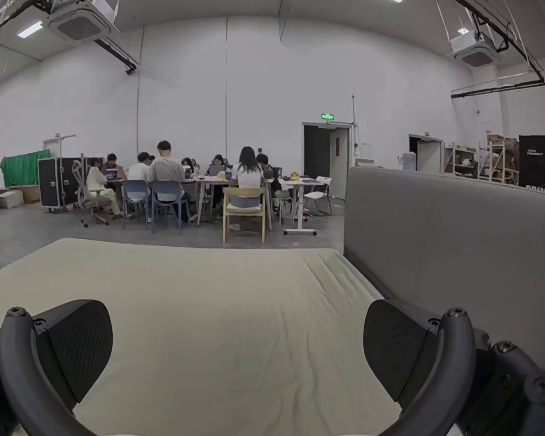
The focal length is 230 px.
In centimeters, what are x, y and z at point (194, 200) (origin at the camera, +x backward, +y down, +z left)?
(-373.7, -29.0, 133.5)

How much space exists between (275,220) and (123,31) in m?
7.345

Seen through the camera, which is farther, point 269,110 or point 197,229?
point 269,110

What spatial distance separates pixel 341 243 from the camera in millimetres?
3011

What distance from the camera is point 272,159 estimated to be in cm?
591.0

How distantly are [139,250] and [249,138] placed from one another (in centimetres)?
503.6

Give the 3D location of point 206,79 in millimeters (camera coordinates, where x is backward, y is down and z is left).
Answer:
(-5147, -3745, 1690)

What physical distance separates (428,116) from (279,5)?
597.9cm

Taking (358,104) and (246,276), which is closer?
(246,276)

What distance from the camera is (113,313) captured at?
2.084 feet

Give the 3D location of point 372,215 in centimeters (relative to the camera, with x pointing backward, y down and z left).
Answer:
(-102.4, -0.5, -47.5)

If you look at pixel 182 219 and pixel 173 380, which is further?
pixel 182 219

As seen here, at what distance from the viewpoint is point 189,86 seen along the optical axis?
201.91 inches

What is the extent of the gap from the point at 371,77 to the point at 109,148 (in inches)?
324.78

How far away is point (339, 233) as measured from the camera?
11.400 feet

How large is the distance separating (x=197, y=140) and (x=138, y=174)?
9.436 feet

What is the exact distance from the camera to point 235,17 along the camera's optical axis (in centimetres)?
475.5

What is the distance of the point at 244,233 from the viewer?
3.319 m

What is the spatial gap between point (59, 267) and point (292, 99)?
6.156 meters

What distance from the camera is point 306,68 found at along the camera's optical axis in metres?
5.415

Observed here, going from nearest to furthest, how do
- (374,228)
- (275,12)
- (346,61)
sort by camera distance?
(374,228) < (275,12) < (346,61)

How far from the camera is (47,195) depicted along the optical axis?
11.034ft

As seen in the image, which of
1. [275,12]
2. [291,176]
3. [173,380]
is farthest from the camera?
[275,12]
